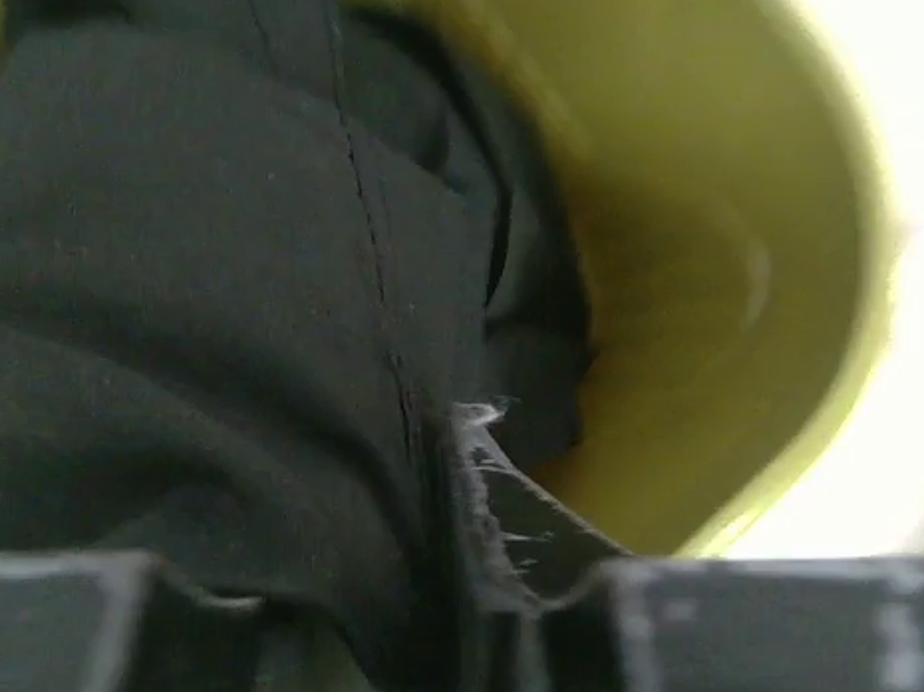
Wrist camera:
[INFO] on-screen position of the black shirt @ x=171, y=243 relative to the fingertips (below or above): Above.
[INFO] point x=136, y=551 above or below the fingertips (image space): Below.
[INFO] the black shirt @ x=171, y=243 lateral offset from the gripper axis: Left 4.0 cm.
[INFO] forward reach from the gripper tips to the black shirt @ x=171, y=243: 1.5 cm.
